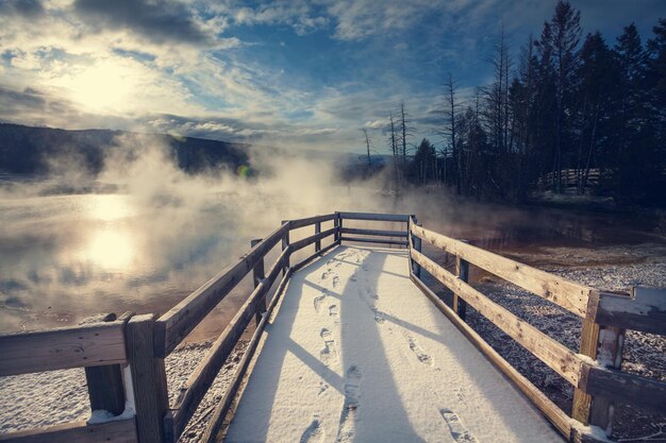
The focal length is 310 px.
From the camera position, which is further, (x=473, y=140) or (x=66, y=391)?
(x=473, y=140)

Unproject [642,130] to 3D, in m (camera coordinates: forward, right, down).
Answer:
(21.03, 20.83, -6.17)

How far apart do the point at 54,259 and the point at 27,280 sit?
2.96 metres

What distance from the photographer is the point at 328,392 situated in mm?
3002

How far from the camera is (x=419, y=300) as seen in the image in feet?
18.0

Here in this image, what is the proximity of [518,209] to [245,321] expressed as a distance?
92.6 ft

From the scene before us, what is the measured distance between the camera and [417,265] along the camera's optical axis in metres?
6.64

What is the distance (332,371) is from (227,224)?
17.9 m

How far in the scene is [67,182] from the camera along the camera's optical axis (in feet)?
199

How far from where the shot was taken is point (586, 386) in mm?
2135

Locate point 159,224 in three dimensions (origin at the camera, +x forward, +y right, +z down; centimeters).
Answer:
(2000, -1115, 20)

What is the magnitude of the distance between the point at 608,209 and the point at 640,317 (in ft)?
90.8

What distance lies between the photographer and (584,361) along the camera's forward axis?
7.13 feet

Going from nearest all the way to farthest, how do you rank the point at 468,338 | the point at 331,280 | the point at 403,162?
the point at 468,338 → the point at 331,280 → the point at 403,162

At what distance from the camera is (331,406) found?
2.82 m

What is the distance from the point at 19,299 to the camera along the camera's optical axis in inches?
353

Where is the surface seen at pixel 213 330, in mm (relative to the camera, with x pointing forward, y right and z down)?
(6789, -2604, 2384)

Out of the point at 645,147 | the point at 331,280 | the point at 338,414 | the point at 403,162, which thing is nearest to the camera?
the point at 338,414

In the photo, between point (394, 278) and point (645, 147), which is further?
point (645, 147)

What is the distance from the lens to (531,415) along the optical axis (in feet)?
8.87

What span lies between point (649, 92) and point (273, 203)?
3260cm

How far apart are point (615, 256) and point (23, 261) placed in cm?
2291

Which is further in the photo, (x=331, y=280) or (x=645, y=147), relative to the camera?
(x=645, y=147)
